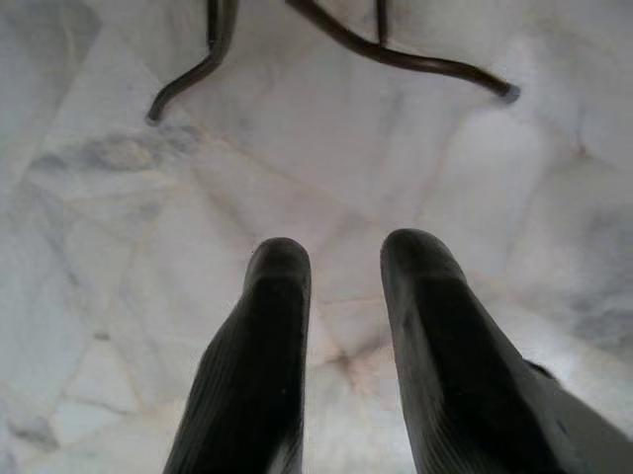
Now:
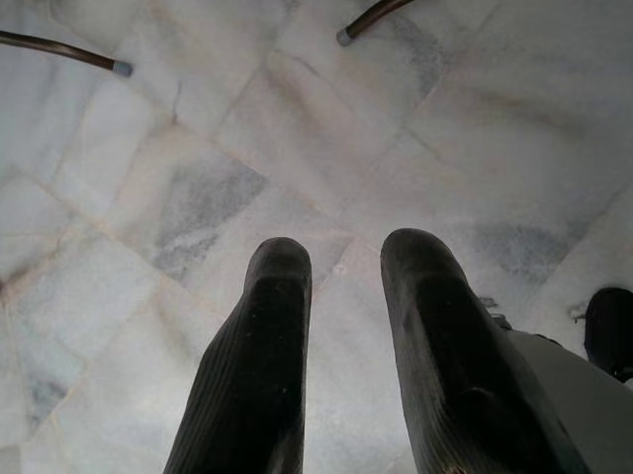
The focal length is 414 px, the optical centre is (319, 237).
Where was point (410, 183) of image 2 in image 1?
hidden
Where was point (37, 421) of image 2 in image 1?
out of view
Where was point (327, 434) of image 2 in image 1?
out of view
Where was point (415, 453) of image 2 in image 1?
on the gripper
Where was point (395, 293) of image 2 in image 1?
on the gripper
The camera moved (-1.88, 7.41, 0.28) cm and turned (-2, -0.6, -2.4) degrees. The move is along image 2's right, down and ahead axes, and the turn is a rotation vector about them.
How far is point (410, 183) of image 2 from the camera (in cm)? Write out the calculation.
Match in image 1: hidden, so can't triangulate
Estimated depth ≈ 66.3 cm
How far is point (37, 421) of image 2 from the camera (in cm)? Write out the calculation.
Match in image 1: out of view, so can't triangulate
Estimated depth ≈ 79.3 cm
